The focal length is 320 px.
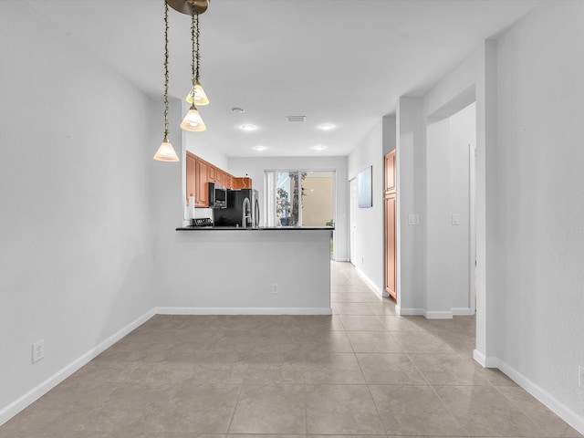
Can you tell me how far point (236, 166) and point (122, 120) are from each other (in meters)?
4.42

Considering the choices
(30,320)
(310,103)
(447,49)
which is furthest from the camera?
(310,103)

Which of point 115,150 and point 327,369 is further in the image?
point 115,150

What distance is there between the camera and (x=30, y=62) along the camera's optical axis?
2.03 m

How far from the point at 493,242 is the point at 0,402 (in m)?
3.34

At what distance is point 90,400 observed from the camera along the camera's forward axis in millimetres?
2025

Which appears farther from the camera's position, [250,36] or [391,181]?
[391,181]

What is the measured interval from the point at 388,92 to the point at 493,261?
6.80 ft

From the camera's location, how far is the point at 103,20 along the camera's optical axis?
216 cm

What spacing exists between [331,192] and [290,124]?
132 inches

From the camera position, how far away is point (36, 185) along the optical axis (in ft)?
6.75

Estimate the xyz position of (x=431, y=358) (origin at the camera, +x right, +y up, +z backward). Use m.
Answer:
(1.14, -1.14, -2.60)

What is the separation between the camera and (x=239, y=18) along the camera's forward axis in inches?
85.2

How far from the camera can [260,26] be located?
2244 millimetres

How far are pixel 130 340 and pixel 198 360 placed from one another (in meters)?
0.87

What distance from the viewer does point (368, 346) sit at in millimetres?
2832

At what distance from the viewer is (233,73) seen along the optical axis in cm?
298

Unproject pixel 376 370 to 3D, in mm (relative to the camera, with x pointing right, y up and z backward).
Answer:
(633, -1139, -2377)

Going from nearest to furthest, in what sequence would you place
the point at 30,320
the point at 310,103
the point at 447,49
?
the point at 30,320 → the point at 447,49 → the point at 310,103

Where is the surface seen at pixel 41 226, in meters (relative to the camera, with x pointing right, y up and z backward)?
(-1.66, -0.05, -2.10)

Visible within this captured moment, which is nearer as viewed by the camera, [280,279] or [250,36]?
[250,36]

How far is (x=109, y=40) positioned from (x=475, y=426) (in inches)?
139

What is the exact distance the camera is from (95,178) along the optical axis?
8.75 ft
